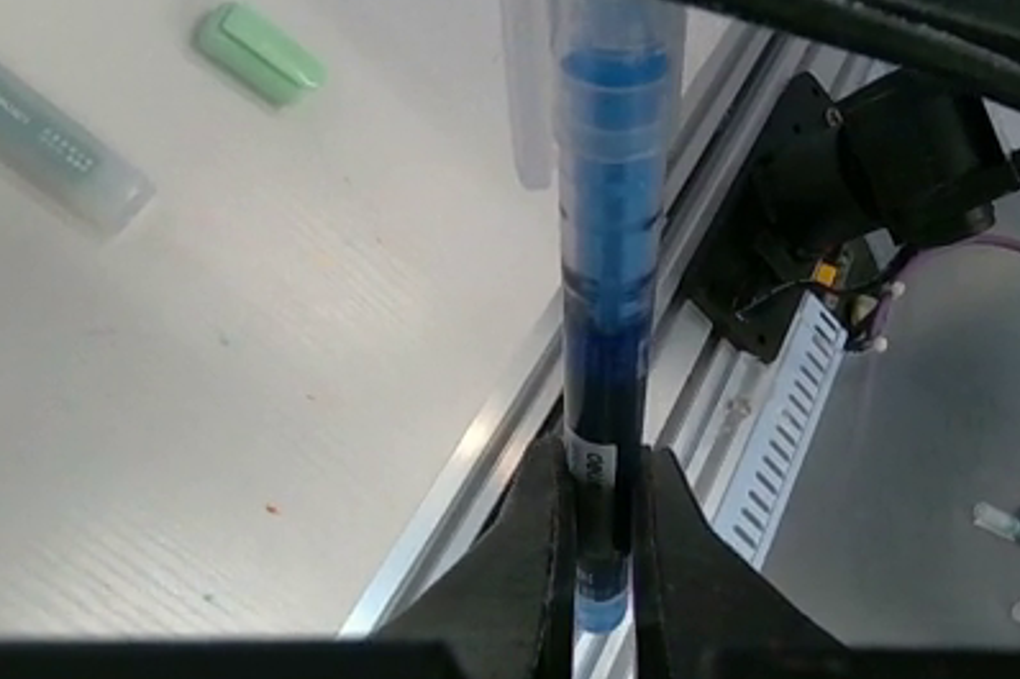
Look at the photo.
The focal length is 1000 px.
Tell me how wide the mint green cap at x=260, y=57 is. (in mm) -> approximately 24 mm
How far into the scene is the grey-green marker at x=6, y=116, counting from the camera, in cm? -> approximately 31.6 cm
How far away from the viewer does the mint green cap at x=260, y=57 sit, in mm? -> approximately 375 mm
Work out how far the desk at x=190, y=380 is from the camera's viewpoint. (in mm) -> approximately 346 mm
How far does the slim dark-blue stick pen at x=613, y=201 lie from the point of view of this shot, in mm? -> approximately 94 mm
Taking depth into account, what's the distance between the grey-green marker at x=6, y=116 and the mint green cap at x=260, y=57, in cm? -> approximately 9.1 cm
